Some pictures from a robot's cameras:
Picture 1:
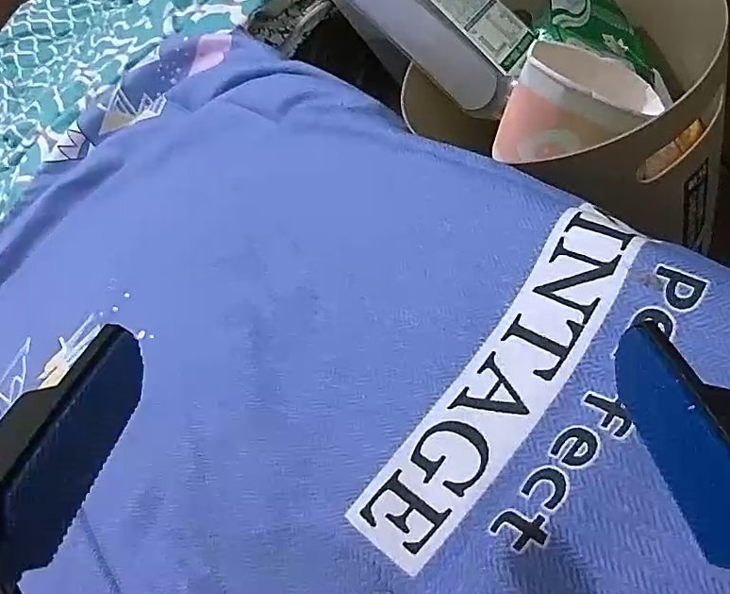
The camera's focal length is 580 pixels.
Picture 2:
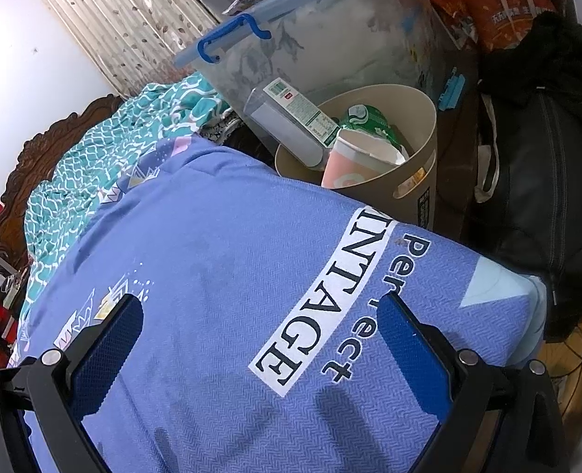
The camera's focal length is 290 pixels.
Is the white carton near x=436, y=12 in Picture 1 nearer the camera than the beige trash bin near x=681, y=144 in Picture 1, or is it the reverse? The beige trash bin is nearer the lens.
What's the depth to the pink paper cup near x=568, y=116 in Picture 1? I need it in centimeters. Close to 27.8 cm.
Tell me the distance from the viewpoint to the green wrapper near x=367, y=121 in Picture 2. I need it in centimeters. Roughly 35.4 cm from the viewpoint.
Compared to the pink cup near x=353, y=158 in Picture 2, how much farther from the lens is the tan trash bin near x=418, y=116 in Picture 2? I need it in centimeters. The tan trash bin near x=418, y=116 in Picture 2 is farther by 4.6 cm.
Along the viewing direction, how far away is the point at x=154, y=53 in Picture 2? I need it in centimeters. Maybe 137.1 cm.
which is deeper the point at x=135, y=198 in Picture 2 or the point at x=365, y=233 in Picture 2 The point at x=135, y=198 in Picture 2, by depth.
